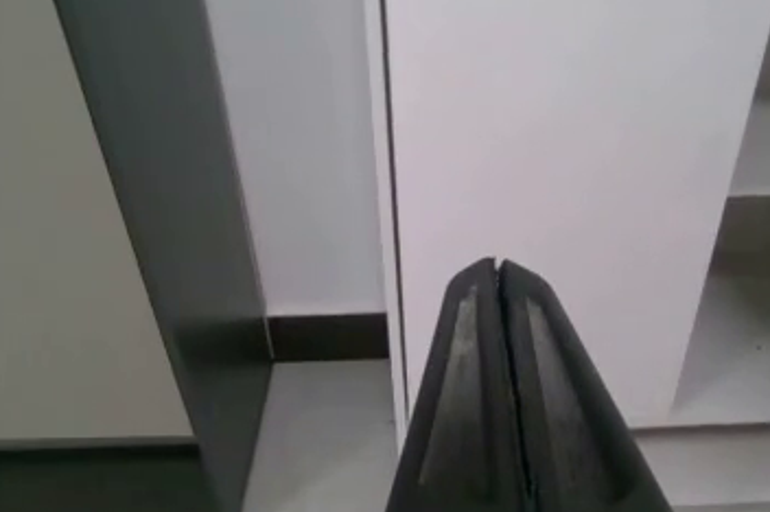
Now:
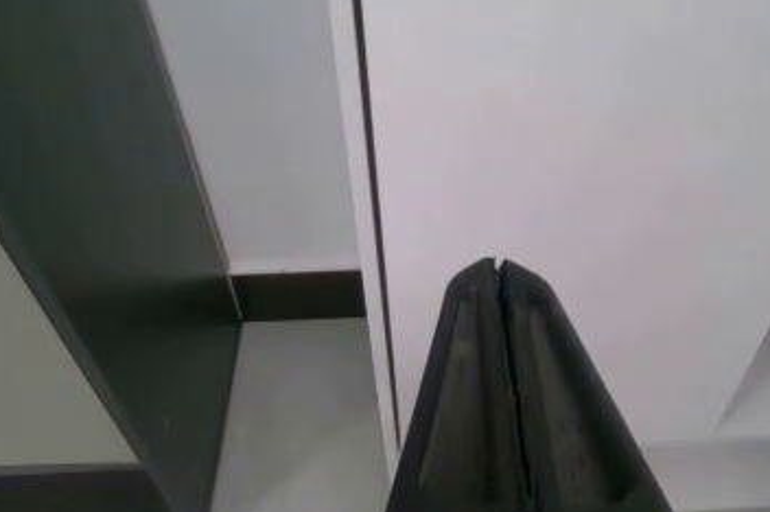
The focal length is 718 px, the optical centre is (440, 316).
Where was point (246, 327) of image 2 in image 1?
[276, 366]
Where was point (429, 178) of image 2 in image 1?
[431, 176]
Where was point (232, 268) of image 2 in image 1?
[269, 310]
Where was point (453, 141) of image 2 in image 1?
[448, 147]
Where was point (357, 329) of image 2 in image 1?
[376, 366]
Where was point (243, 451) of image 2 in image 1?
[273, 463]
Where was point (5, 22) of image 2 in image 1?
[140, 79]
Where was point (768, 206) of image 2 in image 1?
[678, 202]
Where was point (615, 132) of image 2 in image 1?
[560, 141]
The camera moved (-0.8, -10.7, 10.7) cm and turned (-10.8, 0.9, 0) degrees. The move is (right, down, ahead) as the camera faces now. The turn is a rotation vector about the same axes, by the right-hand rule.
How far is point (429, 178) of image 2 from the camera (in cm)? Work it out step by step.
In image 1: (431, 176)
Lens distortion: small
With the camera's turn undone = (431, 176) rotated by (10.8, -0.9, 0) degrees = (419, 28)
Shift in y = 28 − 178 = -150 px
Pixels from centre = 28 − 316 = -288 px
Depth = (focal length × move down − pixels from centre × move ahead) / shift = (718 × (-10.7) − (-288) × 10.7) / (-150) = (-7682.6 − (-3081.6)) / (-150) = -4601 / (-150) = 30.7 cm
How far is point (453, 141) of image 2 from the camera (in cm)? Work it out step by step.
In image 1: (448, 147)
Lens distortion: small
With the camera's turn undone = (448, 147) rotated by (10.8, -0.9, 0) degrees = (437, -4)
Shift in y = -4 − 141 = -145 px
Pixels from centre = -4 − 316 = -320 px
Depth = (focal length × move down − pixels from centre × move ahead) / shift = (718 × (-10.7) − (-320) × 10.7) / (-145) = (-7682.6 − (-3424)) / (-145) = -4258.6 / (-145) = 29.4 cm
